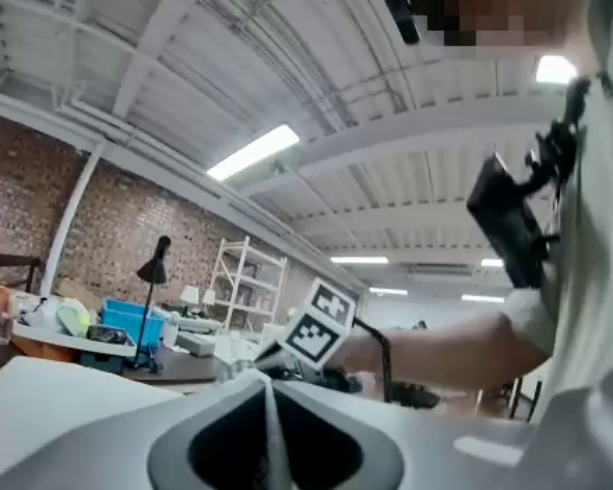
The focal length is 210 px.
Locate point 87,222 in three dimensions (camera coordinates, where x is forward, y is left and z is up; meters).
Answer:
(1.670, 2.492, 0.374)

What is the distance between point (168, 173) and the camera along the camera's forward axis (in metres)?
2.57

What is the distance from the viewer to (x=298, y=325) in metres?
0.24

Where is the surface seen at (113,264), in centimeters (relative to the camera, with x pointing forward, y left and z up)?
(189.2, 230.0, -16.1)

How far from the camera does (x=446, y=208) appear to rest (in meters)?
2.97

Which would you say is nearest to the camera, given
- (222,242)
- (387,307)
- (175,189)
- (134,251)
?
(134,251)

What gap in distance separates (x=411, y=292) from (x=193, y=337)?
5772mm

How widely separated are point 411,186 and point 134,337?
3389 mm

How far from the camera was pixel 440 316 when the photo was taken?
4.97 m

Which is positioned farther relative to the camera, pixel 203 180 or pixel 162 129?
pixel 203 180

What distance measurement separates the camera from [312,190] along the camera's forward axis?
109.93 inches

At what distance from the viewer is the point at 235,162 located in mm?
1995

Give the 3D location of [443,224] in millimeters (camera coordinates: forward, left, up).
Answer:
(3014, -2029, 350)

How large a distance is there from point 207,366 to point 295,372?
0.76 metres

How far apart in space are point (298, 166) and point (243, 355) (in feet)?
6.74

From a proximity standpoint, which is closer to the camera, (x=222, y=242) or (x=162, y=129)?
(x=162, y=129)

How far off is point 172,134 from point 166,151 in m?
0.38

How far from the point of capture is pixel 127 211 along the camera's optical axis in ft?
6.89

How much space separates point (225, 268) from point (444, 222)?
3.29m

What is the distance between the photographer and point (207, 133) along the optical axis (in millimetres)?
2333

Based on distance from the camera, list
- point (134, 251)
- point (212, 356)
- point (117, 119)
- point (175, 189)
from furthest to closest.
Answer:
point (175, 189) → point (134, 251) → point (117, 119) → point (212, 356)

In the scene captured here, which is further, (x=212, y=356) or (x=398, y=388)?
(x=398, y=388)

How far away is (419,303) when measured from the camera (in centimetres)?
532.0
